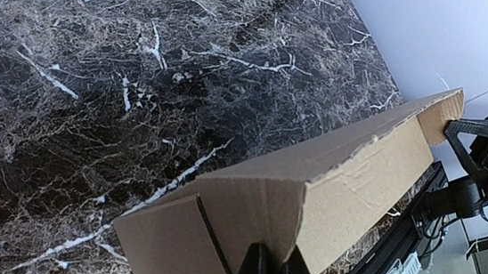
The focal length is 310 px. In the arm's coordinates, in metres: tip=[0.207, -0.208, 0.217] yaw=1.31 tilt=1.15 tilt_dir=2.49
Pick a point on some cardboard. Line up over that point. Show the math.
Cardboard: pixel (347, 181)
Where the gripper would land: (141, 255)
Offset right in the image ≈ 0.089 m
Offset up in the image ≈ 0.051 m
Image right, in the arm's axes = (cos(yaw), sin(yaw)) = (cos(1.31), sin(1.31)) = (0.258, 0.966)
Image up, in the arm's axes = (-sin(yaw), cos(yaw)) = (-0.966, 0.258)
Move = offset right × image right + offset up × image up = 0.089 × (0.258, 0.966) + 0.051 × (-0.966, 0.258) = (-0.026, 0.099) m
Goal = tip + move = (0.207, -0.208) + (-0.026, 0.099) = (0.181, -0.109) m
Distance to move = √((-0.026)² + 0.099²) = 0.102 m
Already lined up (within 0.02 m)? 0.102 ≥ 0.02, so no
